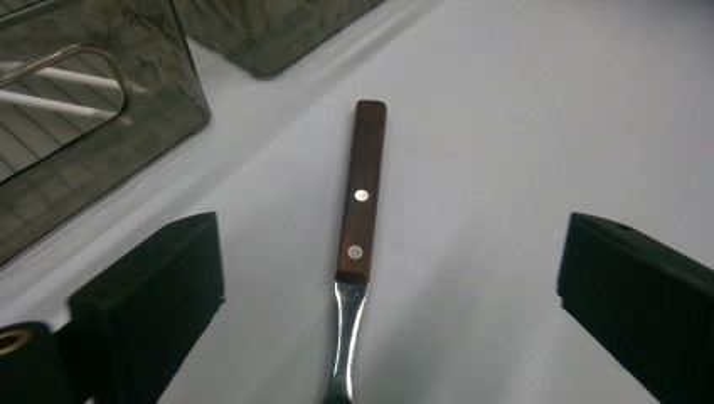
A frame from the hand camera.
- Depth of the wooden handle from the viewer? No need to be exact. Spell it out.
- Seven inches.
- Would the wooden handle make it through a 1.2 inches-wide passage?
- Yep.
